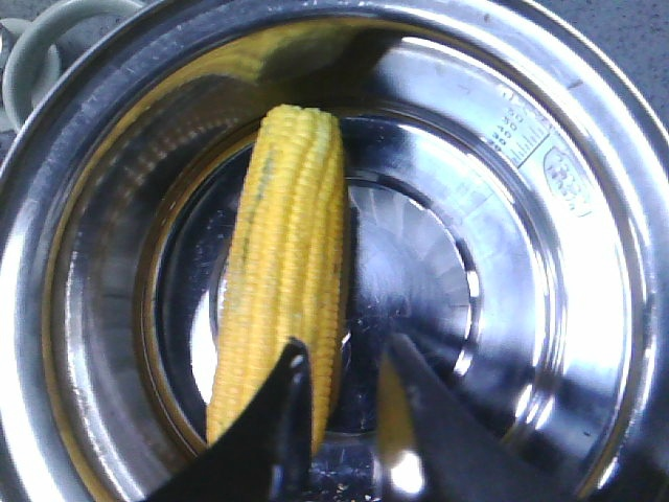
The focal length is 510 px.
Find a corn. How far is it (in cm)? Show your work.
Pixel: (284, 288)
Edge pixels: (225, 271), (340, 286)
Size in the image = √((340 − 225)² + (286 − 271)²) = 116 px
Real size ≈ 4.8 cm
Distance from the camera = focal length × real size / size in the image = 510 × 4.8 / 116 = 21.1 cm
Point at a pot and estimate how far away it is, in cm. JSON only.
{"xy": [507, 156], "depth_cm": 21.2}
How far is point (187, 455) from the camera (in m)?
0.217
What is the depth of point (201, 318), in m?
0.246
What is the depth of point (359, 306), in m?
0.252
